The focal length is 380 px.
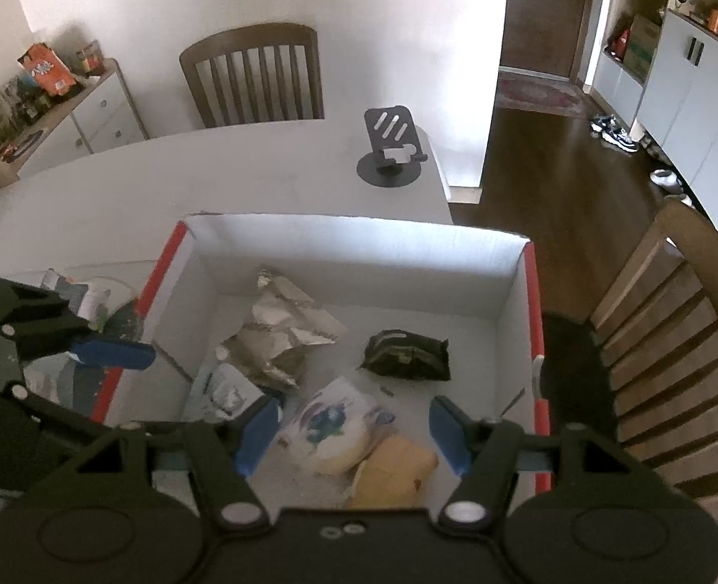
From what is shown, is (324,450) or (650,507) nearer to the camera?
(650,507)

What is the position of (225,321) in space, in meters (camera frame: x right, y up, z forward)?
(-0.117, -0.025, 0.321)

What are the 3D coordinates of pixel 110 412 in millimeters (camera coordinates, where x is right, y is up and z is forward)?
(-155, -73, 193)

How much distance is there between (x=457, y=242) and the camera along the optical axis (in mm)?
264

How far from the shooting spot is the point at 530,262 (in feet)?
0.82

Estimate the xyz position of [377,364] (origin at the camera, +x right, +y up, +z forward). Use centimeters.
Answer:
(1.3, -5.1, 27.0)

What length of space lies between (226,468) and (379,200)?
37.0cm

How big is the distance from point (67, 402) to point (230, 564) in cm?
37.4

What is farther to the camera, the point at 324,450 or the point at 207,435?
the point at 324,450

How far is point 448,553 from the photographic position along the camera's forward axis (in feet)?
0.14

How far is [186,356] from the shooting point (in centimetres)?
27.9

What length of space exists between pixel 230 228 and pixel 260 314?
70 millimetres

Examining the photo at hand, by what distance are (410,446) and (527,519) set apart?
189mm

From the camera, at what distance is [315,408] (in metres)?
0.24

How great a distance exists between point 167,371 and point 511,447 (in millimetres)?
252

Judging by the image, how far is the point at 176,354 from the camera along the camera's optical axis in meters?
0.27

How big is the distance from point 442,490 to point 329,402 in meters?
0.10

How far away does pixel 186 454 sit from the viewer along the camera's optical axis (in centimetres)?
7.3

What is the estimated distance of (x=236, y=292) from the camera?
1.091 ft

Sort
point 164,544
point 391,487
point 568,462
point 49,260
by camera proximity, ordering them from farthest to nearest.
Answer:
point 49,260, point 391,487, point 568,462, point 164,544

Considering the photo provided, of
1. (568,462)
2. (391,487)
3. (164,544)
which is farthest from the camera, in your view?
(391,487)

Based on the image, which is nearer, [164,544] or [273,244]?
[164,544]

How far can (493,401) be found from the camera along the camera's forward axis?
272mm
